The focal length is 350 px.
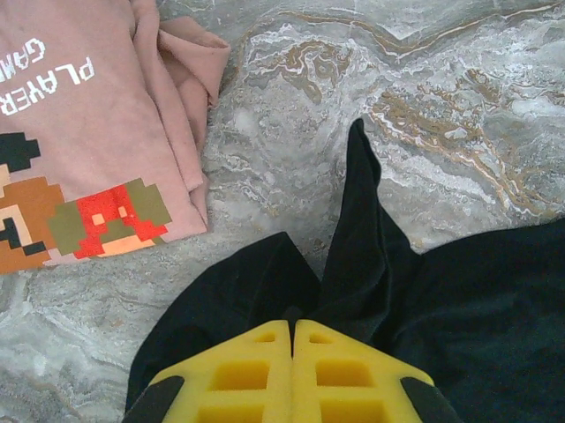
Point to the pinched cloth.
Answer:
(353, 237)

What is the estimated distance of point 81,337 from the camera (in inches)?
10.13

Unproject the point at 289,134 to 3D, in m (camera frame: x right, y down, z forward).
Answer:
(0.002, -0.058, 0.260)

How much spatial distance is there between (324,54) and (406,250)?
159 mm

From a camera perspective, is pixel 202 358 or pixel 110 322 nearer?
pixel 202 358

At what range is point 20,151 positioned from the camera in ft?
0.764

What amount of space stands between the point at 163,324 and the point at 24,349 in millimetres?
117

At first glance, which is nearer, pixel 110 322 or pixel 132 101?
pixel 132 101

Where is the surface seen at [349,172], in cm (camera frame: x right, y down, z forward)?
(4.5, -2.8, 24.8)

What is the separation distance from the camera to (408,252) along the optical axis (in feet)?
0.809

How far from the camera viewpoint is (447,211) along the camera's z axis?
25.3 cm

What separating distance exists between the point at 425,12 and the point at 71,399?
39.6 centimetres

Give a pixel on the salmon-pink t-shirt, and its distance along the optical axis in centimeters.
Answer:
[79,133], 23.0 centimeters

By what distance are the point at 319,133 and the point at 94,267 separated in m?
0.197

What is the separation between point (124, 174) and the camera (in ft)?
0.759

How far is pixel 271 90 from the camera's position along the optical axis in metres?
0.263

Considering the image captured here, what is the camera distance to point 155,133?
23.0 centimetres

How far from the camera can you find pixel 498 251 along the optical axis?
245mm

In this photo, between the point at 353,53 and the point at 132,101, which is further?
the point at 353,53
